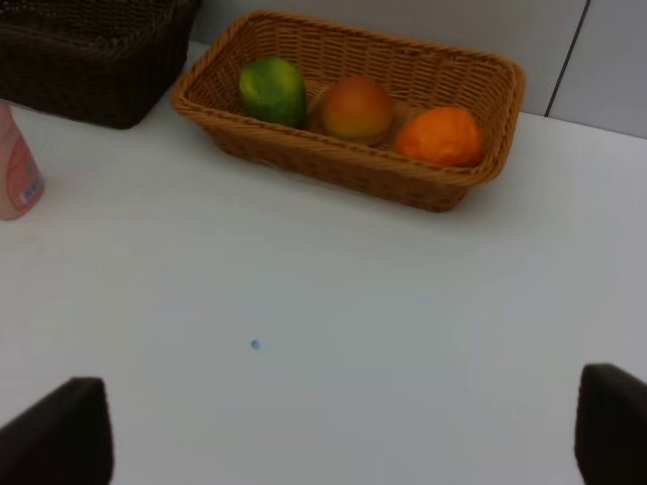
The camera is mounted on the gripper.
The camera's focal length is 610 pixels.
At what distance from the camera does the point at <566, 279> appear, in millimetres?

494 millimetres.

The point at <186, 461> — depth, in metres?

0.378 metres.

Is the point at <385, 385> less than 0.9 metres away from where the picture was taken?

Yes.

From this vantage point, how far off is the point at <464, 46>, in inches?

23.5 inches.

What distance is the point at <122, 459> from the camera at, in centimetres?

37.7 centimetres.

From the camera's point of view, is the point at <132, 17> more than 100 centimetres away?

No.

